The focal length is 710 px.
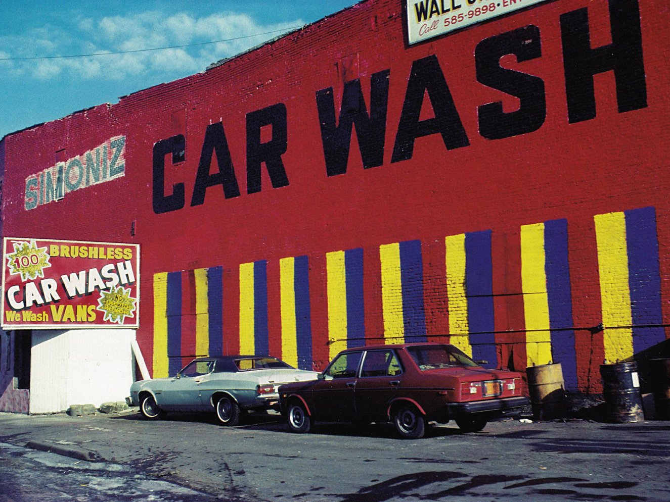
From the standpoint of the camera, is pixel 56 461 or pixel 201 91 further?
pixel 201 91

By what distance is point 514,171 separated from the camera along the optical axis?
1400 cm

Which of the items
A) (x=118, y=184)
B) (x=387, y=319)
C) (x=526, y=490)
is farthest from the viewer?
(x=118, y=184)

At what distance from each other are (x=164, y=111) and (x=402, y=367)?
1411cm

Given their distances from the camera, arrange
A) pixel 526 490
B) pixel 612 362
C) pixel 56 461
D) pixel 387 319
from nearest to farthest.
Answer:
pixel 526 490 < pixel 56 461 < pixel 612 362 < pixel 387 319

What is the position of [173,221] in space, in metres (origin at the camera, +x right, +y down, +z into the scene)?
(-4.77, -0.87, 21.01)

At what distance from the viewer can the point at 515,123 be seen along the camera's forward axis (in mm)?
14063

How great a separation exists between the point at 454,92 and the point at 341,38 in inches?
148

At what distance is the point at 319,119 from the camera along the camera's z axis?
17.5 m

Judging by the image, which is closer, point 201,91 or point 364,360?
point 364,360

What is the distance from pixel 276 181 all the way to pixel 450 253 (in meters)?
5.63

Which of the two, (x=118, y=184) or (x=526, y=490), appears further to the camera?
(x=118, y=184)

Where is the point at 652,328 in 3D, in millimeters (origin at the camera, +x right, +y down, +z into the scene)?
(5422, 1327, 12089)

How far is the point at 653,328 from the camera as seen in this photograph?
12.1m

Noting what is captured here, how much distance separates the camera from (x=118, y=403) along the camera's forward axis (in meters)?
19.7

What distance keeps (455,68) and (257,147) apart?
6127 mm

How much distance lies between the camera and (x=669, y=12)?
12381mm

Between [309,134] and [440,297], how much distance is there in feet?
18.3

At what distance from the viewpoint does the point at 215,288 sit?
19569 millimetres

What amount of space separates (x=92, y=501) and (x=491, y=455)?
4.53 metres

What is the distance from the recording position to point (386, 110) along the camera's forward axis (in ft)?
52.9

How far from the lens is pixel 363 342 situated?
16.1 meters

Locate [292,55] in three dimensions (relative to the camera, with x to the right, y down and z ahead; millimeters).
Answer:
(-1097, -5064, 18373)
